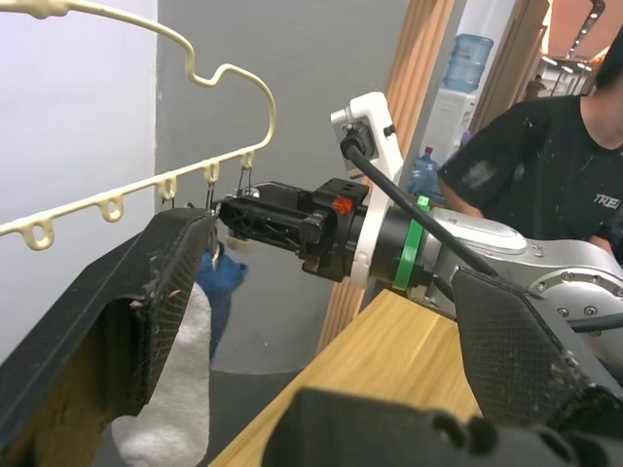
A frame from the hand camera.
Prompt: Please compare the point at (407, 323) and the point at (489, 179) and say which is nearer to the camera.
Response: the point at (407, 323)

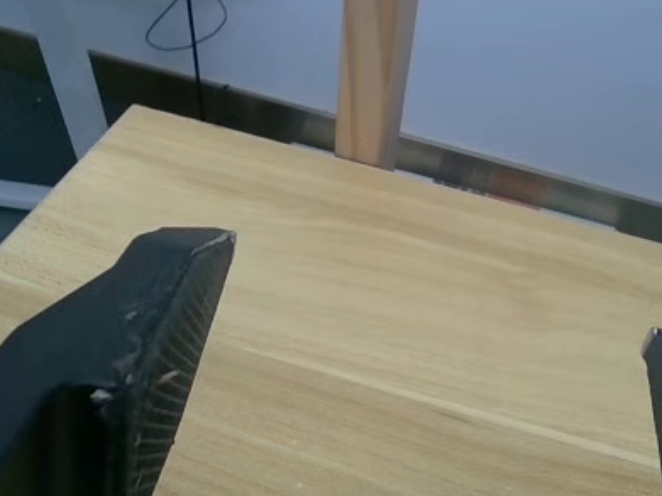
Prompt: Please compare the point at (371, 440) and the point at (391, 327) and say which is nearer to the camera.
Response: the point at (371, 440)

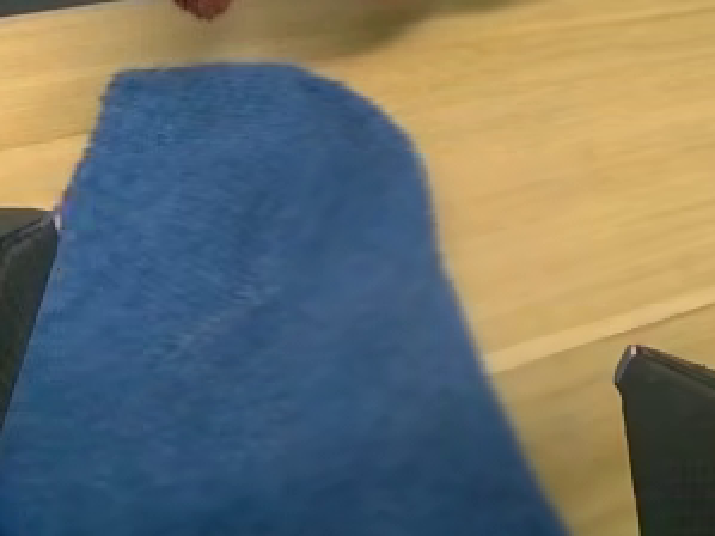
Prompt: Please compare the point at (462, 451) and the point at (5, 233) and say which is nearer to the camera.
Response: the point at (5, 233)

